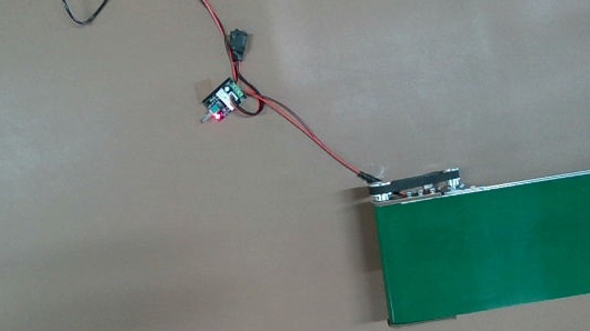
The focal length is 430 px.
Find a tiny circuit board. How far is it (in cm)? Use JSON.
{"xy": [227, 94], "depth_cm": 56.0}
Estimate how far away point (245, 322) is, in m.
0.595
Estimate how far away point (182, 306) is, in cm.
59.3
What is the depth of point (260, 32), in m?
0.563
